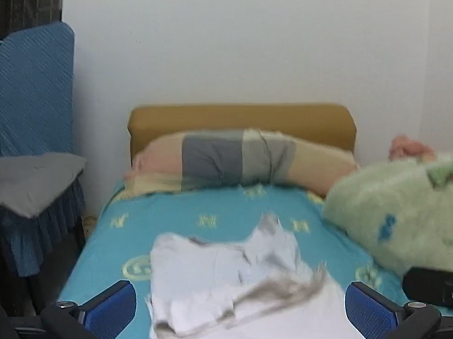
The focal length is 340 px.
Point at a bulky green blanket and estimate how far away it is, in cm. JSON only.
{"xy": [445, 213], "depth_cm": 50.3}
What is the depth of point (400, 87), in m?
1.203
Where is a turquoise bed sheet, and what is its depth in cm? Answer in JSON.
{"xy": [201, 215], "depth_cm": 75.5}
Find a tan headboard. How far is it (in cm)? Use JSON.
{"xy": [243, 117], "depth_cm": 115.2}
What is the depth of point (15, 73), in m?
1.020
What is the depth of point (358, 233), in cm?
63.0
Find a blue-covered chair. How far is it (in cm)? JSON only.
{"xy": [26, 158], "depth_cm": 99.7}
